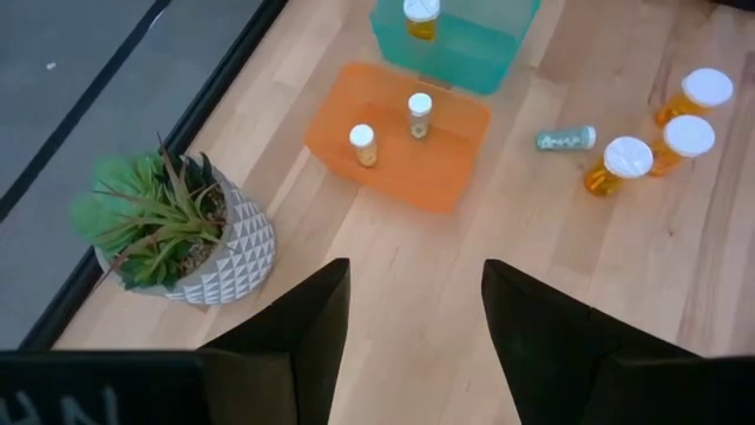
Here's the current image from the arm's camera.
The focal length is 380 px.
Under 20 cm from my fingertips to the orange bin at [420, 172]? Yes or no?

no

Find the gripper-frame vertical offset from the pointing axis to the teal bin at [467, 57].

The up/down move of the end effector in its own frame that lines it up with the teal bin at [467, 57] is 7.8 cm up.

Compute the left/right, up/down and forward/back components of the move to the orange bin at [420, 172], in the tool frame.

Move 3.8 cm to the right, 5.7 cm down and 36.9 cm forward.

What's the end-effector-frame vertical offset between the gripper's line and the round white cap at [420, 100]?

I'd say 3.0 cm up.

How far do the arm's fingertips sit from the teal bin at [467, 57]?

Roughly 40.9 cm.

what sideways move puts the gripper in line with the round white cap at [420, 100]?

Just about 3.4 cm to the right.

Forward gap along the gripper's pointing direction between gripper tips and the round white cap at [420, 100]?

It's 35.6 cm.

